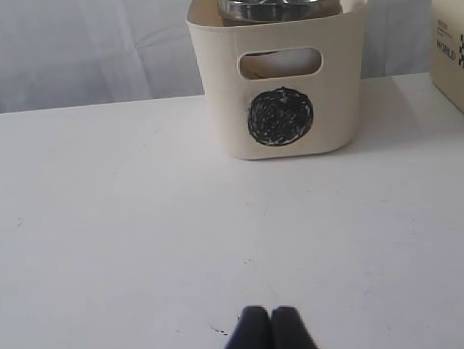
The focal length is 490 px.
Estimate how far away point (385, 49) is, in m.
0.74
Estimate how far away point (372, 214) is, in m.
0.43
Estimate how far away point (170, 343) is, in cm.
32.8
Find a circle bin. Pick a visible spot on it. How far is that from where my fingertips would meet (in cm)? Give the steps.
Where the fingertips would meet: at (270, 342), depth ≈ 12.0 cm
Circle bin: at (272, 111), depth ≈ 48.6 cm
Ahead = object depth − fingertip depth = 48.6 − 12.0 = 36.6 cm
Right of the fingertips ≈ 0.7 cm
Down from the fingertips ≈ -13.1 cm
Straight-line distance = √(ahead² + right² + down²) = √(36.6² + 0.7² + (-13.1)²) = 38.9 cm
